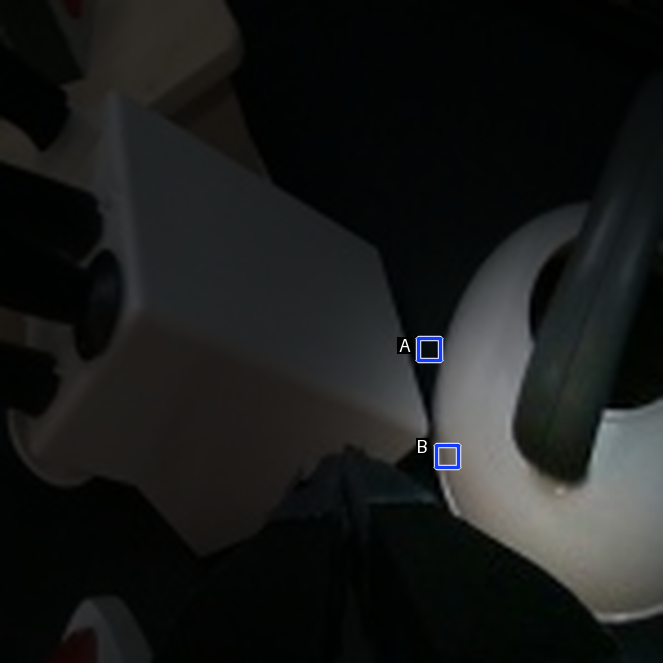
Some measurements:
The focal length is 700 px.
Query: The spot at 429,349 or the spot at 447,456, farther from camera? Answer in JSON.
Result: {"answer": "spot at 429,349"}
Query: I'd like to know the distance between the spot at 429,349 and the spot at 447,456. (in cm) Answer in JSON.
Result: {"answer_cm": 5.7}
